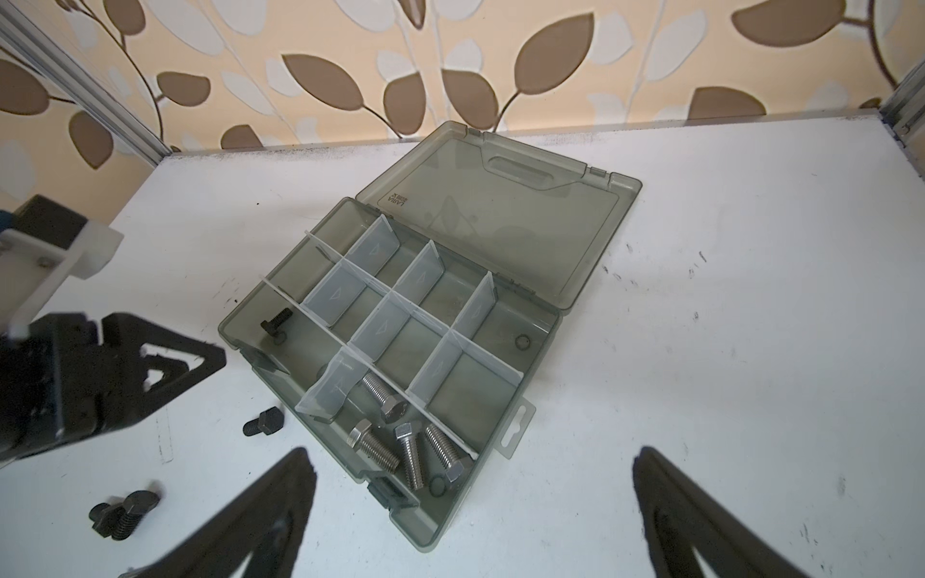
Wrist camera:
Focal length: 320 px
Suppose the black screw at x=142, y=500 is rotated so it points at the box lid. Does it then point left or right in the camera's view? right
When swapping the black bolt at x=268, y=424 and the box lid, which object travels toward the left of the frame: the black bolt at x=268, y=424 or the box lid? the box lid
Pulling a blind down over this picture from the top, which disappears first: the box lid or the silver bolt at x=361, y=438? the box lid
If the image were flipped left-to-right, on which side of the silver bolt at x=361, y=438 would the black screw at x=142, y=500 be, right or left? right
